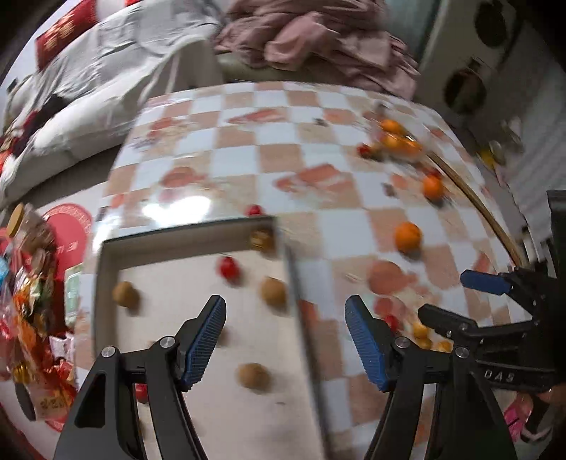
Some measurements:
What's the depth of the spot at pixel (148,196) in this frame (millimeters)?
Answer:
About 255 millimeters
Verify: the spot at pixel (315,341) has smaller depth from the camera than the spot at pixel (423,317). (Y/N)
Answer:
N
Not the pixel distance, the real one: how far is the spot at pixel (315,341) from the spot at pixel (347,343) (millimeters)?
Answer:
About 33 millimeters
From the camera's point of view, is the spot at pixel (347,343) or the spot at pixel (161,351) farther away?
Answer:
The spot at pixel (347,343)
